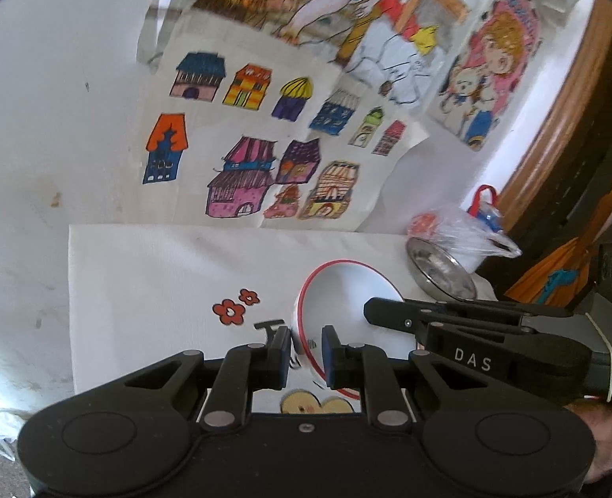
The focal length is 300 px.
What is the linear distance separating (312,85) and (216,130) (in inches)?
4.53

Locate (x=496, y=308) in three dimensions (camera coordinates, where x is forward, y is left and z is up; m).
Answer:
(0.166, -0.128, -0.039)

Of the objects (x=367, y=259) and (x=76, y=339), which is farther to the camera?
(x=367, y=259)

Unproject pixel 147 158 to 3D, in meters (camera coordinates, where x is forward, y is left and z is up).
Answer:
(0.259, 0.160, 0.093)

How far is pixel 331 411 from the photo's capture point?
0.753ft

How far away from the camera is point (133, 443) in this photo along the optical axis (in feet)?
0.139

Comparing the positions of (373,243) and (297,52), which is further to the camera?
(373,243)

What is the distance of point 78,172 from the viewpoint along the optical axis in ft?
0.731

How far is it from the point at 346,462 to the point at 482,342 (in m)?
0.092

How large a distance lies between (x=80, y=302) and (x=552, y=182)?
3.009ft

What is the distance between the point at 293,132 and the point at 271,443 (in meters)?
0.325

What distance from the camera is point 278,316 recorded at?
0.294 m

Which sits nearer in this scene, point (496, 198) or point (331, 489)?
point (331, 489)

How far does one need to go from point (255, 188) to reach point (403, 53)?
0.863ft

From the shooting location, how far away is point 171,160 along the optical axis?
276 mm

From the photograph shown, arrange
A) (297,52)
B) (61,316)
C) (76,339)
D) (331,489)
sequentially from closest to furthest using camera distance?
(331,489)
(76,339)
(297,52)
(61,316)

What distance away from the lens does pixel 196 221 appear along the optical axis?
13.43 inches

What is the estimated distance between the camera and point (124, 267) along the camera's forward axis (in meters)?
0.248

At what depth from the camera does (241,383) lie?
7.5 centimetres

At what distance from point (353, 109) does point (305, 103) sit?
7.4cm

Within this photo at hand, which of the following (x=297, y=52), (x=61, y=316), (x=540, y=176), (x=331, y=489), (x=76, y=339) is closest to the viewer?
(x=331, y=489)

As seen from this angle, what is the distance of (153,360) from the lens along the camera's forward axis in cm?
19.8

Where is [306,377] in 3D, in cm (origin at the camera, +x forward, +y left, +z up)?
(24.9, 0.0, -11.5)
